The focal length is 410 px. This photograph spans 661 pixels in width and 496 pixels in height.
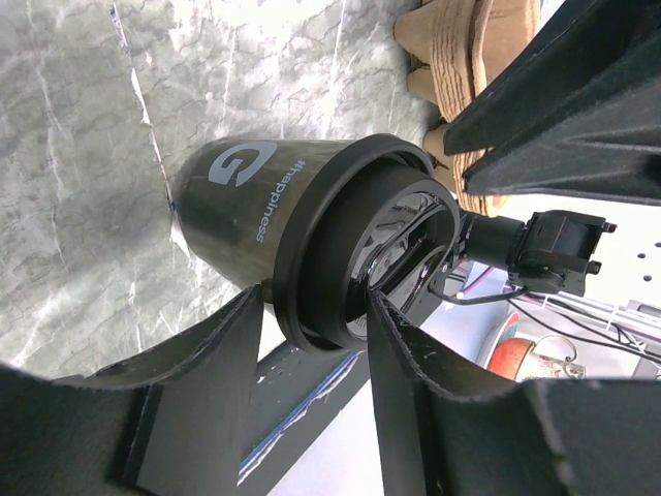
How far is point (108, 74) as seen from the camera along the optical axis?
15.6 cm

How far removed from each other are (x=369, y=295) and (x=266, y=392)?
19.0 cm

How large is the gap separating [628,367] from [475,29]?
72.1 centimetres

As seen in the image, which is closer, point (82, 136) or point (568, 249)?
point (82, 136)

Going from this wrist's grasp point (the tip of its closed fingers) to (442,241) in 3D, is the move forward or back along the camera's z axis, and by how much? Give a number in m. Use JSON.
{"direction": "forward", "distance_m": 0.019}

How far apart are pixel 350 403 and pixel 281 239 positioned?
0.32 meters

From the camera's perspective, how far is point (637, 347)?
0.68m

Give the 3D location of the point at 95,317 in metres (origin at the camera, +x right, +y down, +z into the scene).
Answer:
(-0.105, 0.030, 0.181)

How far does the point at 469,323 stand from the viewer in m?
0.68

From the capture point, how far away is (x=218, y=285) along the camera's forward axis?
0.23 metres

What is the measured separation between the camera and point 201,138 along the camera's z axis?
0.20m

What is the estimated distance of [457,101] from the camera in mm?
275

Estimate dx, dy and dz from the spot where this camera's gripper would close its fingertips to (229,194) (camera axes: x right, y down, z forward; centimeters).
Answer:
(-3.3, -4.0, 1.0)

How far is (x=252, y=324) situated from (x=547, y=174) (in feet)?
0.40

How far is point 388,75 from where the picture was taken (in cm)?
29.9

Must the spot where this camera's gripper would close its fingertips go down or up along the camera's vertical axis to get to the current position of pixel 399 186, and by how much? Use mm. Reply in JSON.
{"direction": "up", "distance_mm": 39}

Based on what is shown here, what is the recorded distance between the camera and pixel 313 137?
0.839 ft

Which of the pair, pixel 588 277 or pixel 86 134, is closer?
pixel 86 134

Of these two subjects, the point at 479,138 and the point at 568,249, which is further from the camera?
the point at 568,249

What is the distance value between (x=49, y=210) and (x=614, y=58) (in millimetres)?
222

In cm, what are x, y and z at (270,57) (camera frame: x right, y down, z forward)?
(-3.1, -10.2, 21.2)

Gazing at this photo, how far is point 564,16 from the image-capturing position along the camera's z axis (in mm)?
146

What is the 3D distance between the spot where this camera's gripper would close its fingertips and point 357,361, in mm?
254

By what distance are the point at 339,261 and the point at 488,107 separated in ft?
0.30

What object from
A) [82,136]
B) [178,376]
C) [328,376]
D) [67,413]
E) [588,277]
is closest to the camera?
[67,413]

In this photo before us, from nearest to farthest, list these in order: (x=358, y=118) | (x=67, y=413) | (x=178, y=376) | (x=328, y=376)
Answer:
(x=67, y=413), (x=178, y=376), (x=358, y=118), (x=328, y=376)

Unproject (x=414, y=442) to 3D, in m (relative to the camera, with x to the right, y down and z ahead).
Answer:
(0.013, 0.030, 0.063)
